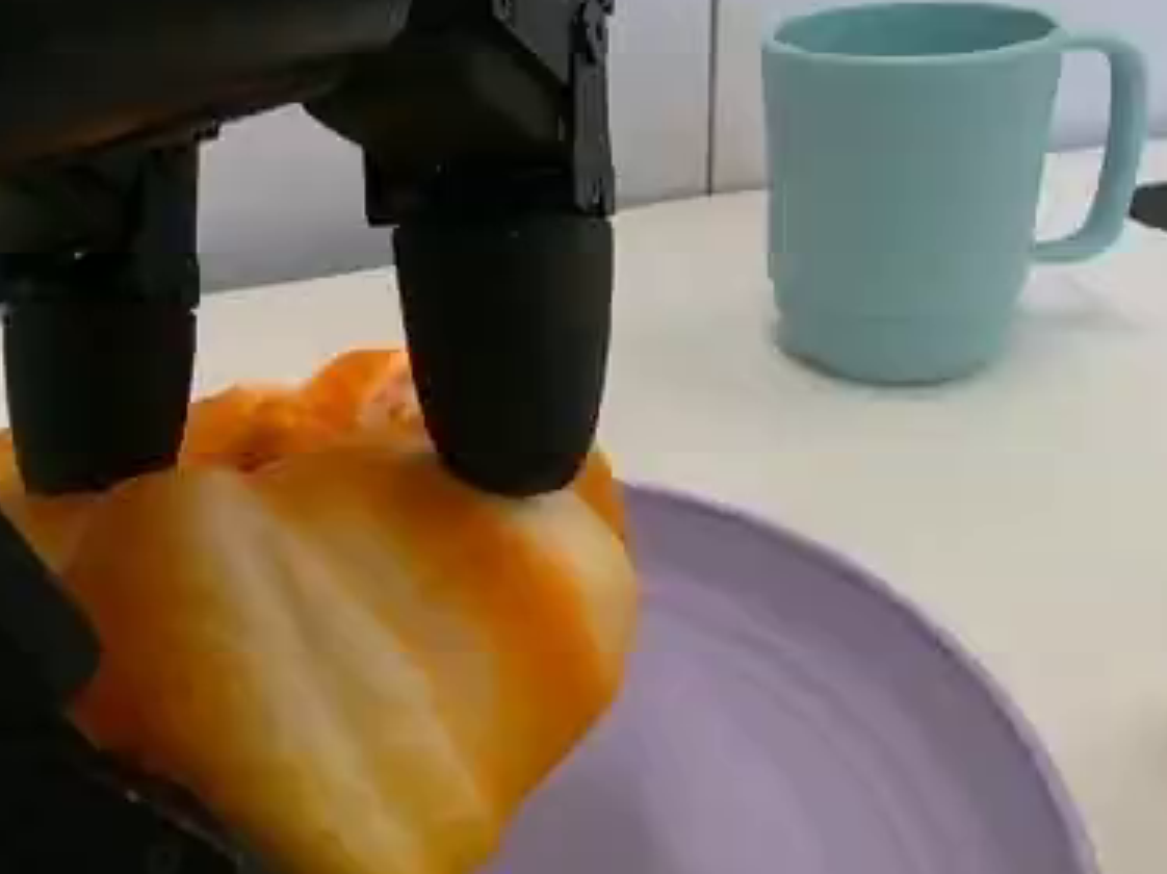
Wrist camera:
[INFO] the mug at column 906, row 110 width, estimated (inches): 3.8
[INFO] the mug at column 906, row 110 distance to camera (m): 0.303
